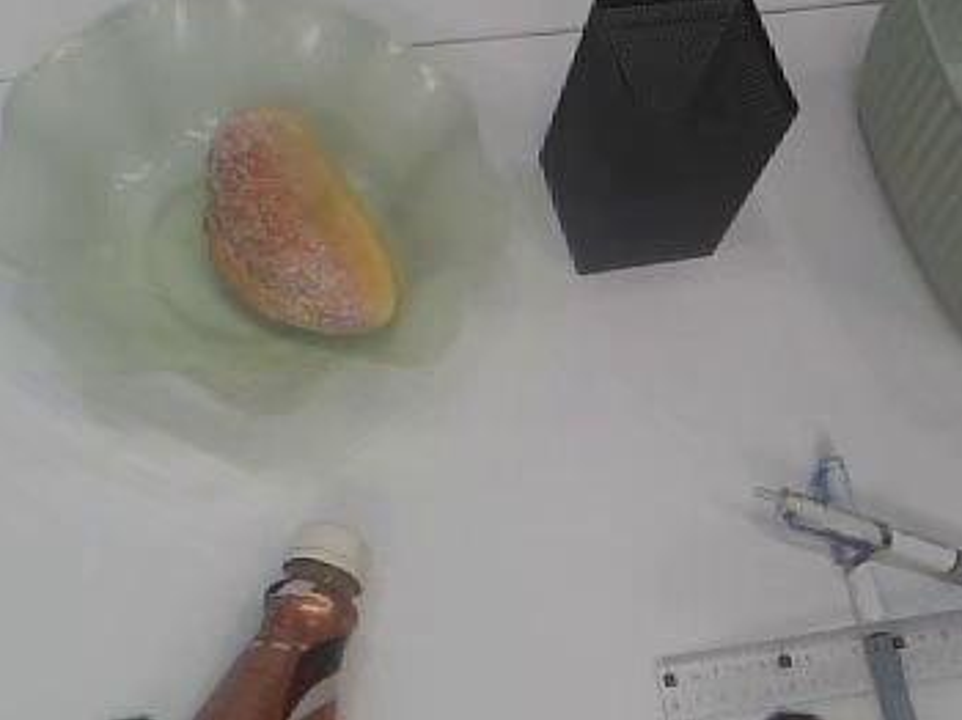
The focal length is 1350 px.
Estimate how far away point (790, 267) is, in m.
0.666
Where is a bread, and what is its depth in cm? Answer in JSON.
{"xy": [298, 243], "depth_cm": 55.8}
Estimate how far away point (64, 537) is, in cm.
55.4
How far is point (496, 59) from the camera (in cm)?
69.6
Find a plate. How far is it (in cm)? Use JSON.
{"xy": [89, 212], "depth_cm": 60.1}
